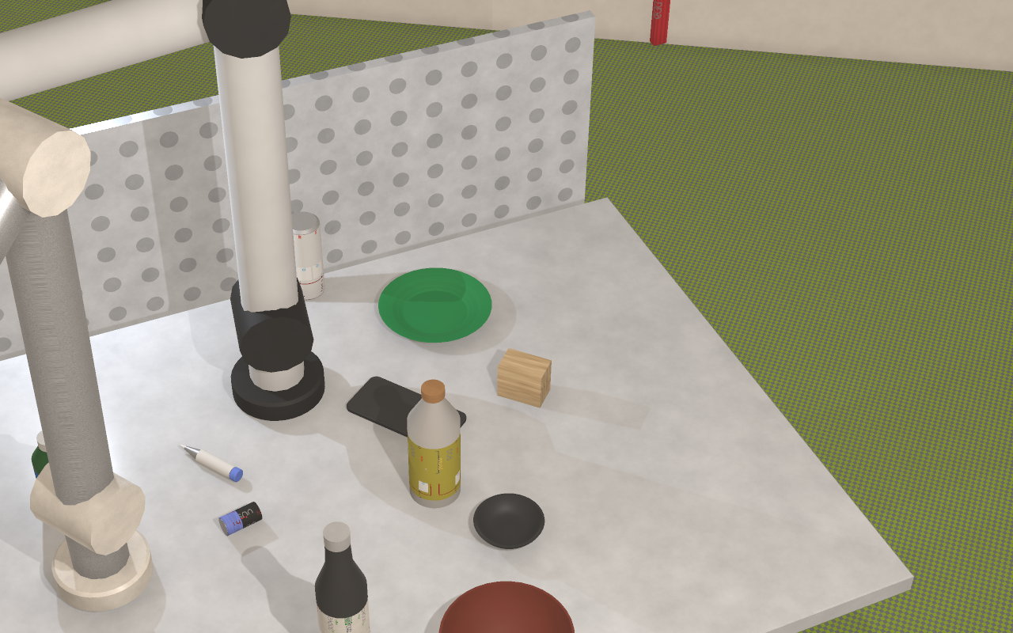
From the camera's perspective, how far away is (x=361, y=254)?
8.621 feet

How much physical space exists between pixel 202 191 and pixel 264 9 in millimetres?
633

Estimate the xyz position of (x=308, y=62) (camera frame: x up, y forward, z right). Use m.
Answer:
(0.719, 4.577, -0.561)

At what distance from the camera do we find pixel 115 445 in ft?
7.25

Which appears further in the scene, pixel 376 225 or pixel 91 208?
pixel 376 225

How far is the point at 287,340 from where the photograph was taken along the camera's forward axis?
216.6 centimetres

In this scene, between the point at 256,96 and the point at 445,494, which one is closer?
the point at 256,96

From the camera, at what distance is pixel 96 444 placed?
1.86 m

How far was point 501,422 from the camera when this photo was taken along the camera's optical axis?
88.73 inches

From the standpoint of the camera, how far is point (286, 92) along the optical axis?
236.9 centimetres

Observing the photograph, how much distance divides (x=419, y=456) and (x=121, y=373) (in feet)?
1.68

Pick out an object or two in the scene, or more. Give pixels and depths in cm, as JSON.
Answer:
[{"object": "block", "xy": [524, 377], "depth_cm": 225.0}, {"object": "can", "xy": [309, 254], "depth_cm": 237.9}]

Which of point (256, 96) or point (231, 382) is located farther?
point (231, 382)

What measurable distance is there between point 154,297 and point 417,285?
41.3 centimetres

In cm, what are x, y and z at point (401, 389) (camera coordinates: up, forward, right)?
(-10.3, 228.8, -14.8)

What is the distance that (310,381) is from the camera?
2259 mm

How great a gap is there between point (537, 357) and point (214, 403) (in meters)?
0.46

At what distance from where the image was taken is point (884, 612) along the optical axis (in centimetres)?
315.5
